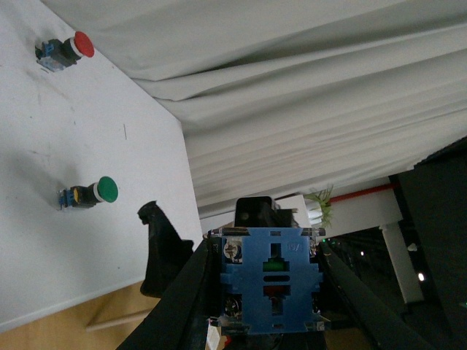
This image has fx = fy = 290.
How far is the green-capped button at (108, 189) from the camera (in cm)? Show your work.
Real size: about 3.4 cm
Edge pixels: (99, 180), (116, 197)
Apparent size = sqrt((116 - 99)^2 + (197 - 180)^2) = 24 px
Distance = focal length * real size / apparent size = 290 * 3.4 / 24 = 41.1 cm
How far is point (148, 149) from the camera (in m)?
0.73
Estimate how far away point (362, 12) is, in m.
0.59
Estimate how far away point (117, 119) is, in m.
0.61
